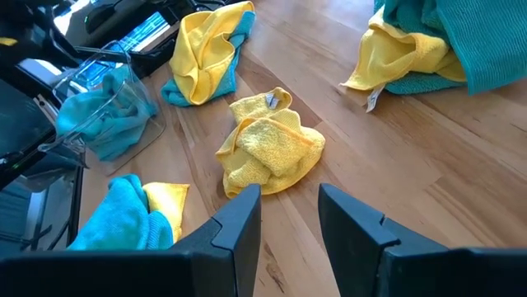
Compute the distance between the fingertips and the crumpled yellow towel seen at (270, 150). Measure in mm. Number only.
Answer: 180
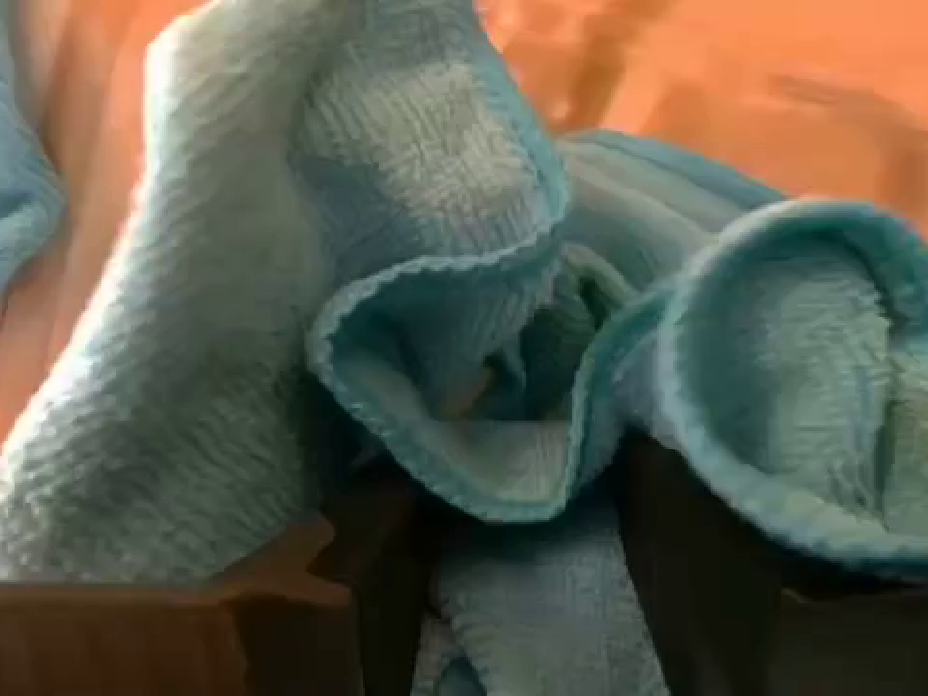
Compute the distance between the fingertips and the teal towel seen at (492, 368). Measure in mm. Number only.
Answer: 25
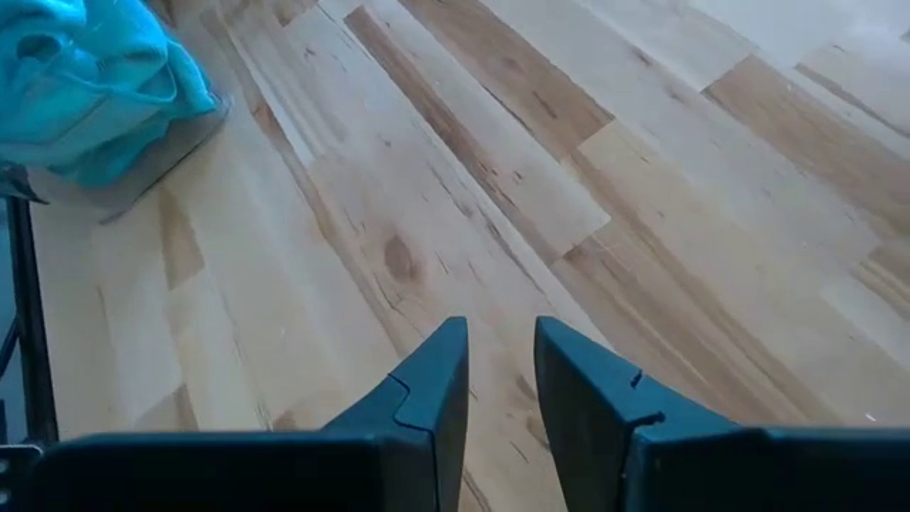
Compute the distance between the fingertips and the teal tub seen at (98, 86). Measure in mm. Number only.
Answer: 328
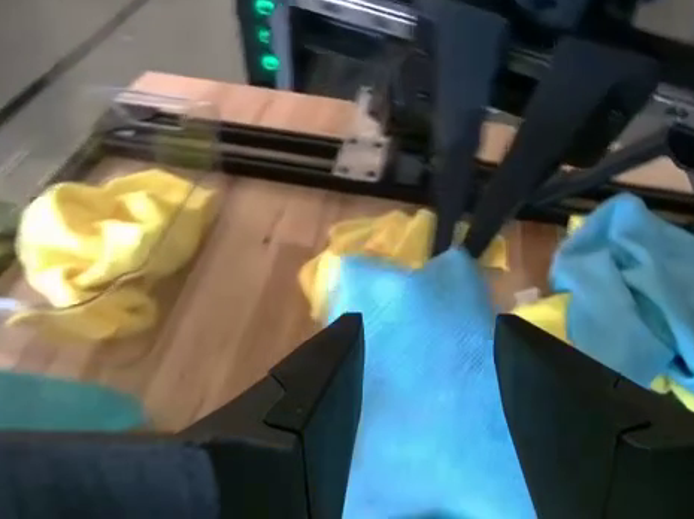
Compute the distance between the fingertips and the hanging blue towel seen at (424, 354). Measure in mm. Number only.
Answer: 15
